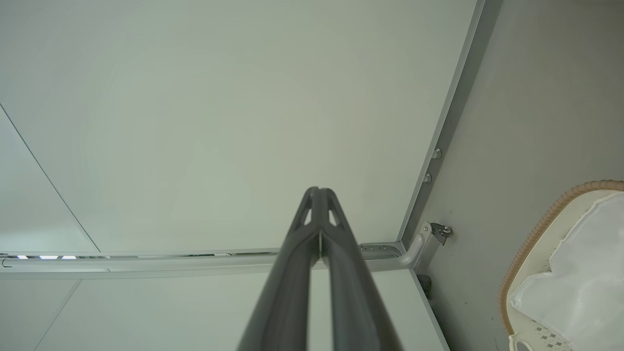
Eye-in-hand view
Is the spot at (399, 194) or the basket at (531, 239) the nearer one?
The basket at (531, 239).
